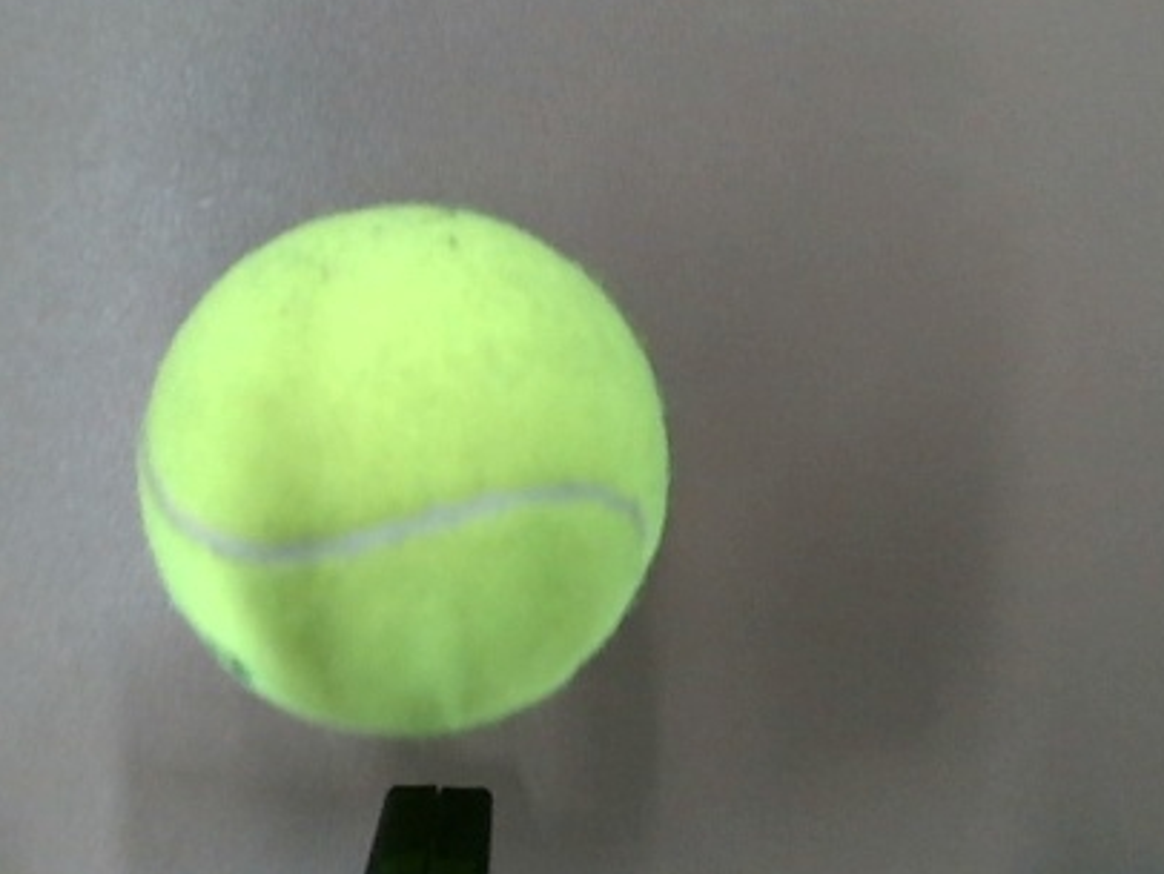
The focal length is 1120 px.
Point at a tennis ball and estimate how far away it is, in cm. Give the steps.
Position in the image: (402, 445)
Endpoints: (402, 204), (402, 735)
Size in the image = 735 − 204 = 531 px
Actual size ≈ 6.9 cm
Distance = focal length × actual size / size in the image = 1120 × 6.9 / 531 = 14.6 cm
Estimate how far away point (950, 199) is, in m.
0.175
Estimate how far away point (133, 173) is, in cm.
16.5
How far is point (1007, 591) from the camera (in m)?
0.178
